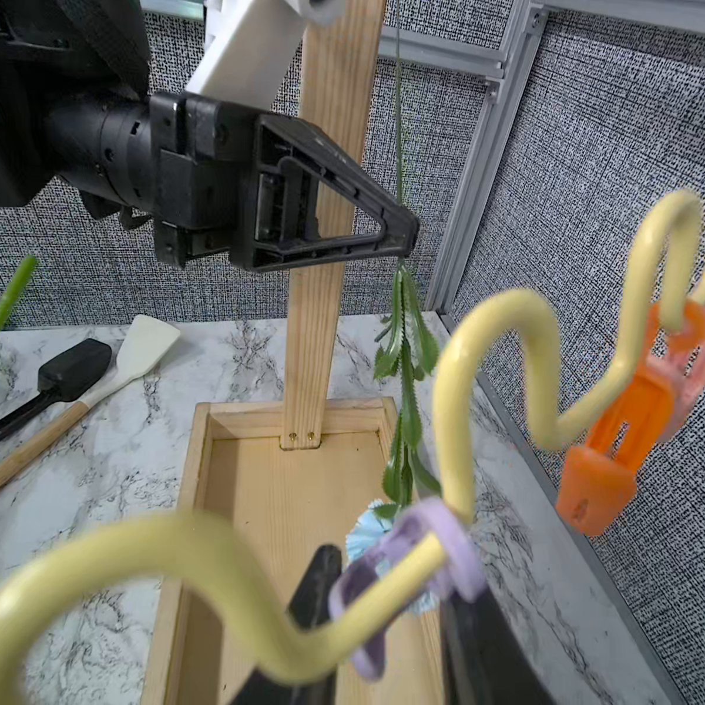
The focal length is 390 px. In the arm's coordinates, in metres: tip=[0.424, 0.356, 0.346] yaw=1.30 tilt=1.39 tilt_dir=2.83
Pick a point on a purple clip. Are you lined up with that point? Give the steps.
Purple clip: at (458, 578)
Going straight down, the gripper lands at: (390, 567)
Error right in the image ≈ 0.007 m
Error up in the image ≈ -0.013 m
Image right, in the arm's axes = (cos(yaw), sin(yaw)) = (cos(1.30), sin(1.30)) = (0.267, 0.964)
Image up, in the arm's axes = (-sin(yaw), cos(yaw)) = (-0.964, 0.267)
Move = error right × image right + error up × image up = 0.007 × (0.267, 0.964) + (-0.013) × (-0.964, 0.267) = (0.014, 0.003) m
Target = tip + move = (0.424, 0.356) + (0.014, 0.003) = (0.438, 0.359) m
Distance to move = √(0.014² + 0.003²) = 0.014 m
Lined up (within 0.02 m)? 0.014 < 0.02, so yes
